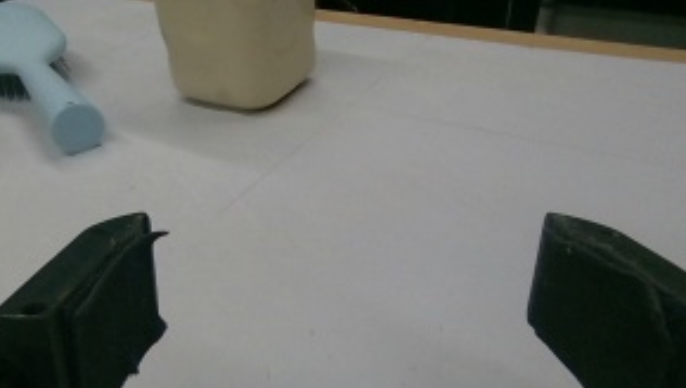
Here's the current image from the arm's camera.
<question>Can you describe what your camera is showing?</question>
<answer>My open black gripper fingers are over a white surface, with a light blue hairbrush and a cream-coloured object with rounded corners near the far left.</answer>
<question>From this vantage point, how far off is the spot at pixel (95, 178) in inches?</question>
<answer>10.6</answer>
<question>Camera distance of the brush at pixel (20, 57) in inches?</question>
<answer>13.1</answer>
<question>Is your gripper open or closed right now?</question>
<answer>It's open.</answer>
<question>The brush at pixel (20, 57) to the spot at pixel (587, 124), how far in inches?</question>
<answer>14.2</answer>
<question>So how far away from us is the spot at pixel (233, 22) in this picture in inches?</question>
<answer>11.4</answer>
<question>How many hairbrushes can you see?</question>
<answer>I can see one hairbrush.</answer>
